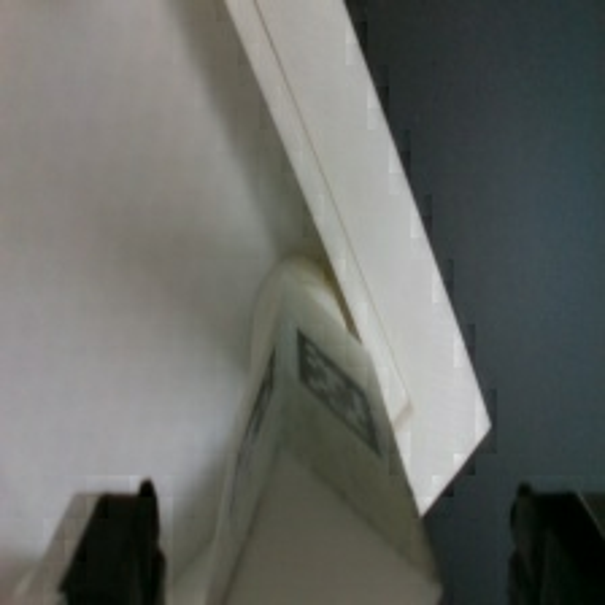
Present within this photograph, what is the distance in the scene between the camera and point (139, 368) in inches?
6.07

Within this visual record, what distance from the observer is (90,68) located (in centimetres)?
14.1

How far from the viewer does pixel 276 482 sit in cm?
6.8

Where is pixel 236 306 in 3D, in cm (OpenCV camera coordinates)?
(-2.6, 0.2, 15.4)

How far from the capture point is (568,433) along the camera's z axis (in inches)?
7.02

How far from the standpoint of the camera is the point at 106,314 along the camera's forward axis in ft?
0.495

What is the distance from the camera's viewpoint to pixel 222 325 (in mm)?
155

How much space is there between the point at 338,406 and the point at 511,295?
10.6 centimetres

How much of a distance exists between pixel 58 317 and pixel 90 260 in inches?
0.65

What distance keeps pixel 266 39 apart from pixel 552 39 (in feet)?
0.355

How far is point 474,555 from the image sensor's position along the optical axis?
182 millimetres

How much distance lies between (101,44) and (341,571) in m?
0.123

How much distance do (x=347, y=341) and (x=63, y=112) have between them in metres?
0.102

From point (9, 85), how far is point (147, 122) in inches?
1.72

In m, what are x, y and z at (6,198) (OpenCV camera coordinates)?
(-0.100, -0.019, 0.143)

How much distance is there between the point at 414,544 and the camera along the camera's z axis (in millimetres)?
78

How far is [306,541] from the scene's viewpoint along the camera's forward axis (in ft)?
0.231

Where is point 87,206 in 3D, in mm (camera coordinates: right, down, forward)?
(-75, -17, 146)
